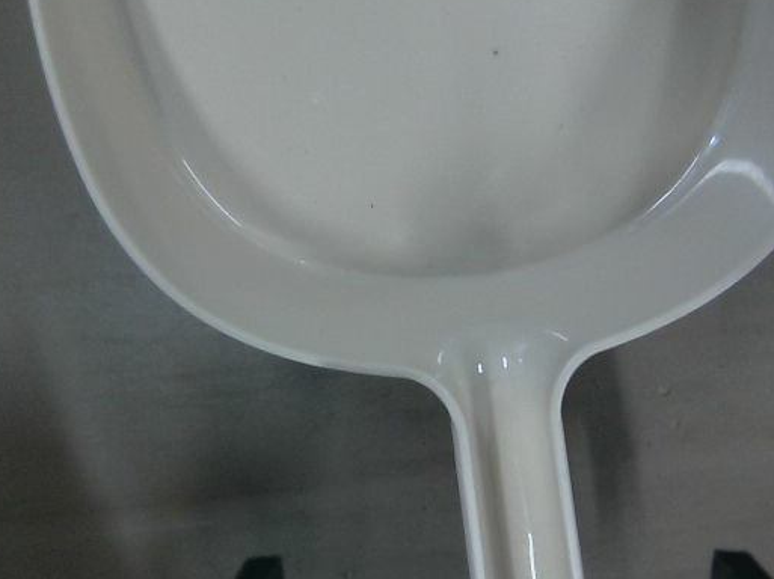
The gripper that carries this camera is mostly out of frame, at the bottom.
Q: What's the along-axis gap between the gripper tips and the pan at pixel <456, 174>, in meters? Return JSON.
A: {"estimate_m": 0.094}
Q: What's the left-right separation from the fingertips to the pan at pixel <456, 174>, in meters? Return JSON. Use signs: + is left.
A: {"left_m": 0.007}
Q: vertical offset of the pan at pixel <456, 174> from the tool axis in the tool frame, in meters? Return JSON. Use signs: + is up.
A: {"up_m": 0.097}
